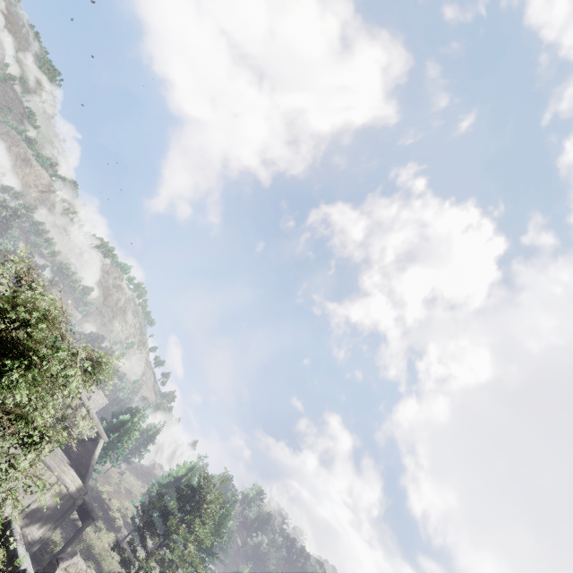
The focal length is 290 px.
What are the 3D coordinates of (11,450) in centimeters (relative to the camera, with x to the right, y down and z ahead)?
(-1659, 990, 1727)

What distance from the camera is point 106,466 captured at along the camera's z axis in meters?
60.8

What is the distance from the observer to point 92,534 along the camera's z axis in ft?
96.8

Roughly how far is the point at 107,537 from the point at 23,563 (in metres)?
36.8

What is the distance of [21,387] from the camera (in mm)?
4832

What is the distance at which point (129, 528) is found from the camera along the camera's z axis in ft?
135

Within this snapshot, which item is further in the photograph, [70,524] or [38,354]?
[70,524]

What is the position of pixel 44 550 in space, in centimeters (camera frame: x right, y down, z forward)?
(-1704, 1855, 2016)

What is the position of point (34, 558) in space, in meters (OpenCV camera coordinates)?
(-16.37, 17.65, 18.61)

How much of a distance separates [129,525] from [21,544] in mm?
47595

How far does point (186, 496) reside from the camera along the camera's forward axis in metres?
23.1

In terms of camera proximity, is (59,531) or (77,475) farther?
(59,531)

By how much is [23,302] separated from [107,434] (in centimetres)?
3456

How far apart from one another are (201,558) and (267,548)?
205ft

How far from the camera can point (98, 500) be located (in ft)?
126

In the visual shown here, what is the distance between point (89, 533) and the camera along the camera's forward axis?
95.9 feet

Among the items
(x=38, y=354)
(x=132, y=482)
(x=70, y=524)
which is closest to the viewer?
(x=38, y=354)

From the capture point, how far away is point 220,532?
88.4 ft

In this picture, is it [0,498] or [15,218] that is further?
[15,218]

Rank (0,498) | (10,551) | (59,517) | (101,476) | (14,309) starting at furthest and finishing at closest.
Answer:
1. (101,476)
2. (59,517)
3. (0,498)
4. (10,551)
5. (14,309)

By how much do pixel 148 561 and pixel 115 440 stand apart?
16731mm

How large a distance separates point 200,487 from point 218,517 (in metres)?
10.1

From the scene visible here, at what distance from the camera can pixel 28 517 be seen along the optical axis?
59.0 feet
